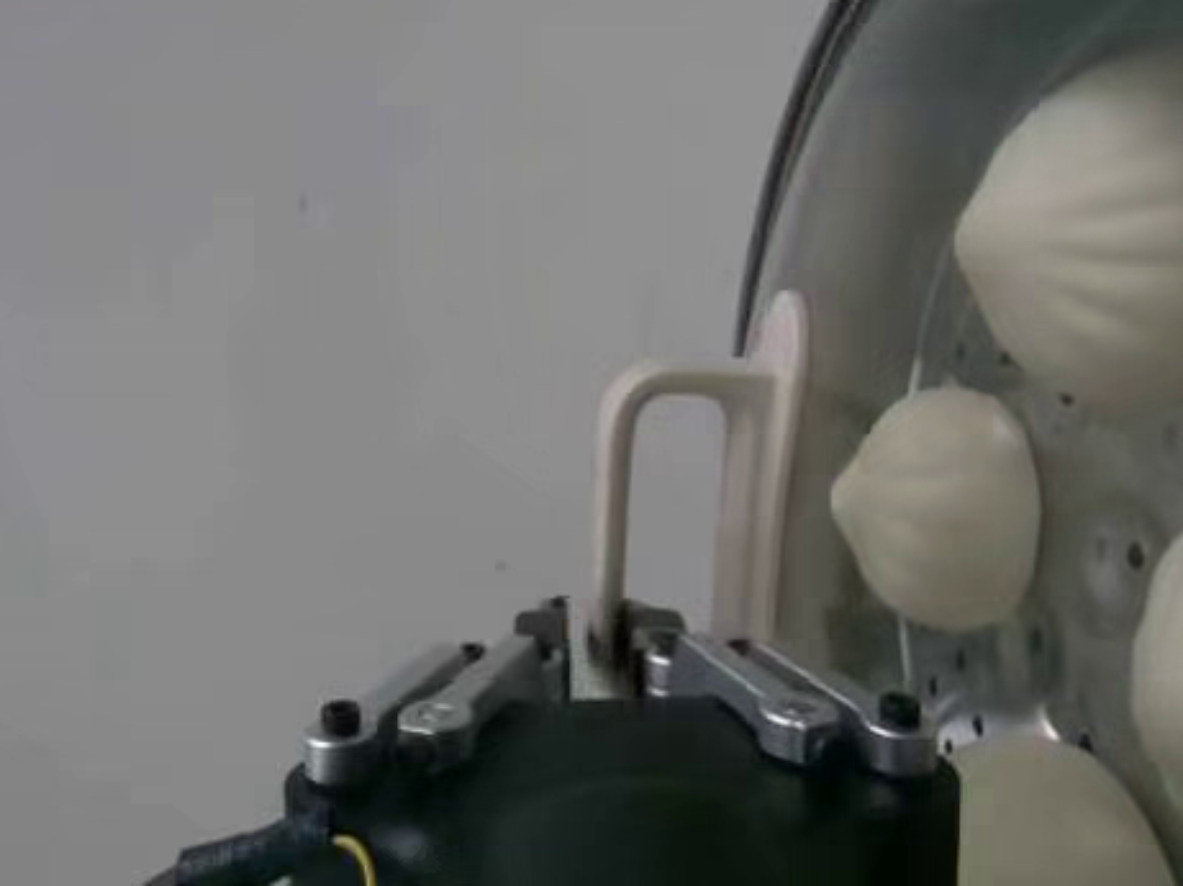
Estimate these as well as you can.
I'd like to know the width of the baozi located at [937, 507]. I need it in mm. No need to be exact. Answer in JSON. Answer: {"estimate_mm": 57}
